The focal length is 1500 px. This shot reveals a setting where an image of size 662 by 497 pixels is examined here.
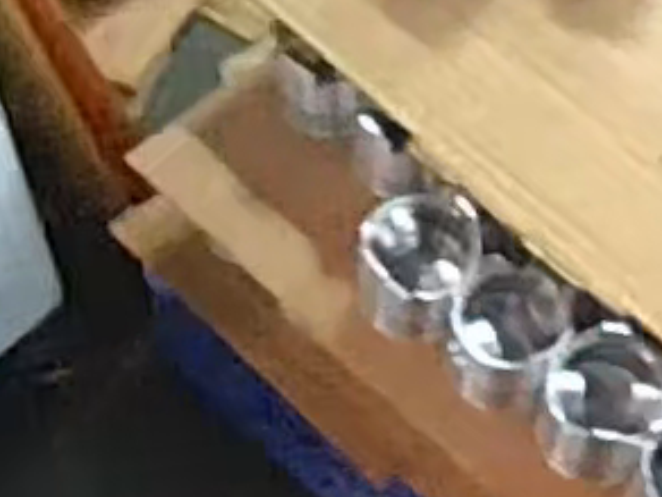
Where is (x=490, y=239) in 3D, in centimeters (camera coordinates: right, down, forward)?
(12.7, -0.7, 118.3)

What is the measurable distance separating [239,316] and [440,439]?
22.4 cm

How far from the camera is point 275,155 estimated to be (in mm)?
1309

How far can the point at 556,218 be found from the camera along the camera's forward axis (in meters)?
1.17

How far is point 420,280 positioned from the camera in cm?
119.1

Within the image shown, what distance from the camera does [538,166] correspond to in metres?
1.18

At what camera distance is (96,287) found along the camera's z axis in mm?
1548

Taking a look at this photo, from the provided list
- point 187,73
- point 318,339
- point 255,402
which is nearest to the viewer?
point 318,339

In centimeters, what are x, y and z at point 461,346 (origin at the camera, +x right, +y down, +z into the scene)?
(10.1, 7.6, 115.6)

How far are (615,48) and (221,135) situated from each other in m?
0.35

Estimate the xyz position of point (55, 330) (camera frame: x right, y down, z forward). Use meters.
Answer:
(-0.283, 0.085, 1.566)

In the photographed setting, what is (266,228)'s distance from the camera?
129.1 cm

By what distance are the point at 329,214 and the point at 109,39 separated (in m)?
0.57

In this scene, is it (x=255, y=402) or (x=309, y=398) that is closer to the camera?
(x=309, y=398)

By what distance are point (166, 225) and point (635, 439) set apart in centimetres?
47.3

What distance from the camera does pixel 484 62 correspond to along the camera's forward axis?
124.4 centimetres

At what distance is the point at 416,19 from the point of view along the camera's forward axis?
127.8cm

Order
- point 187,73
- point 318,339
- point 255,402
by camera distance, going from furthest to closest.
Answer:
point 187,73 > point 255,402 > point 318,339

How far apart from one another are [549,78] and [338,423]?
351 mm

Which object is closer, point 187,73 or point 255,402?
point 255,402

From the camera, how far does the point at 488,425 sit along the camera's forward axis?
1205 millimetres

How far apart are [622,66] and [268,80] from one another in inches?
11.99

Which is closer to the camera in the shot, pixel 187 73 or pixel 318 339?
pixel 318 339
